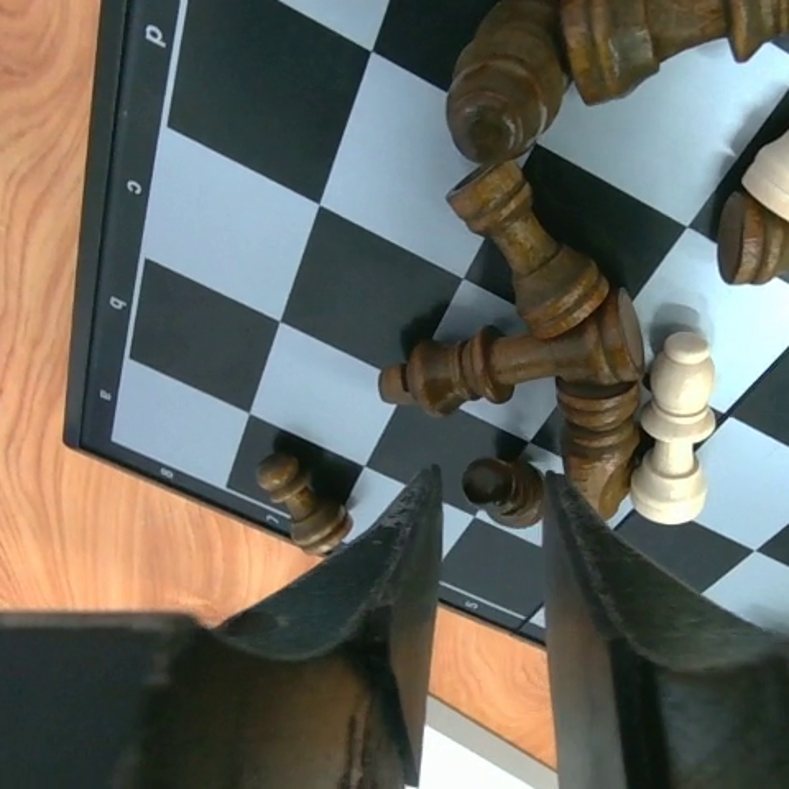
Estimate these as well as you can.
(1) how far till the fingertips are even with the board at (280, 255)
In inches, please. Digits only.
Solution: 1.4
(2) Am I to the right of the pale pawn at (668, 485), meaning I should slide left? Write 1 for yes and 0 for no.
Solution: 0
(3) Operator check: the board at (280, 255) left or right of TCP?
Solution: left
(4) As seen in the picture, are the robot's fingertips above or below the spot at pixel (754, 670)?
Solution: above
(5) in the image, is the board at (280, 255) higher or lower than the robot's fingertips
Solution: higher
